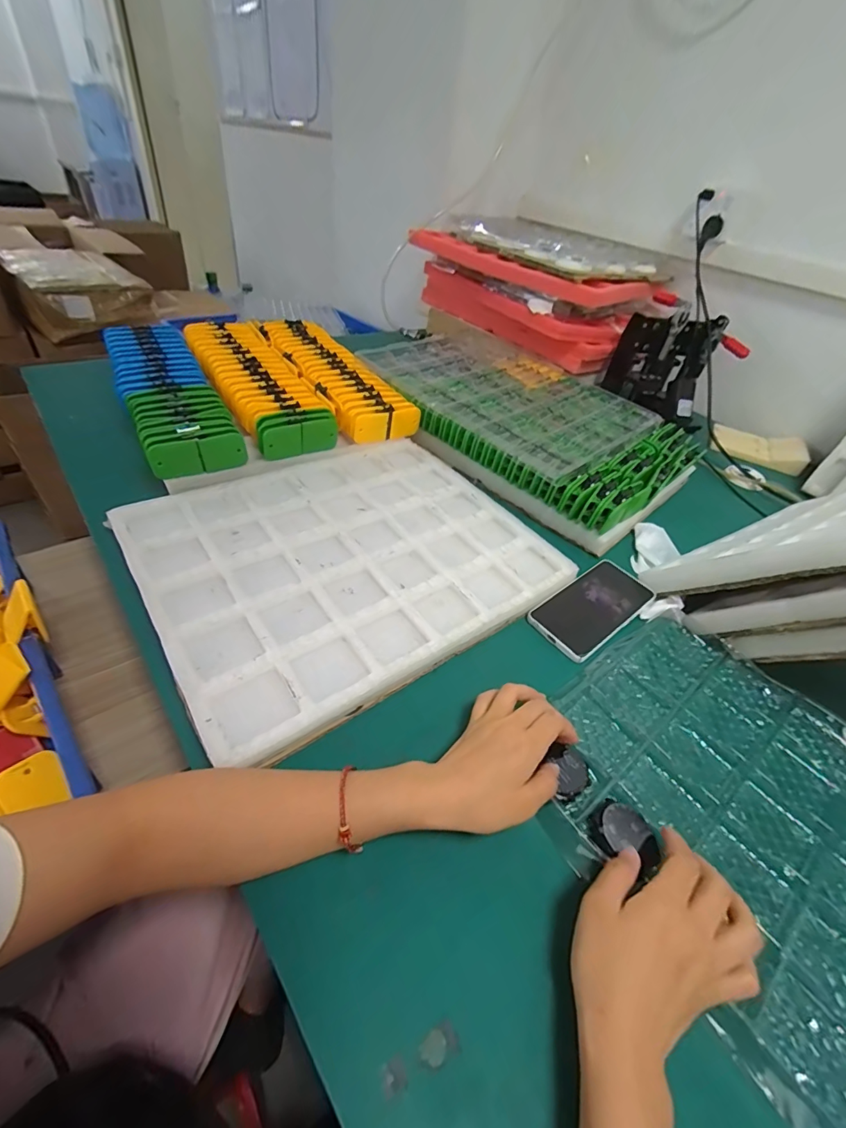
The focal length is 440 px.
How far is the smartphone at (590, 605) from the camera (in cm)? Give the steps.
Opposite edges: (551, 642), (629, 574)
Physical size across the view ≈ 12.4 cm
Size in pixels = √((629 - 551)² + (642 - 574)²) = 103 px
Distance from the camera = focal length × physical size / size in pixels = 440 × 12.4 / 103 = 53.0 cm
